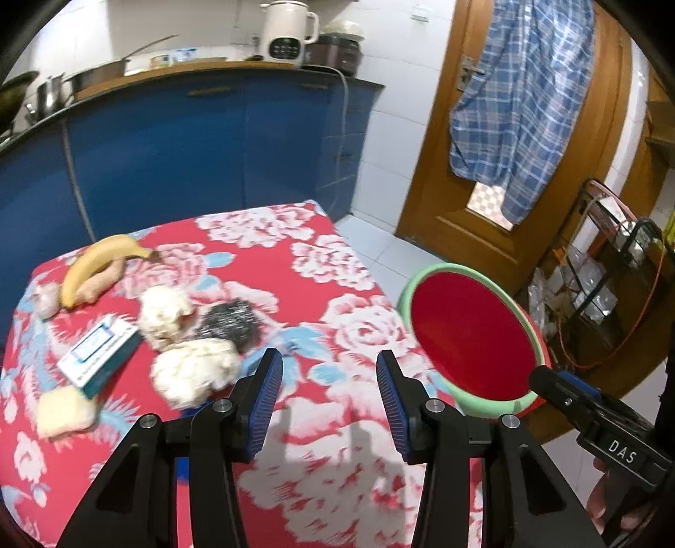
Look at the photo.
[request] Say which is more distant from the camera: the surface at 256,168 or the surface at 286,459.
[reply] The surface at 256,168
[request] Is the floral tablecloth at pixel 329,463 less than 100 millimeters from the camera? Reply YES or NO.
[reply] NO
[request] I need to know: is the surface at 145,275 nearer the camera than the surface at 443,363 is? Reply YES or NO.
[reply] YES
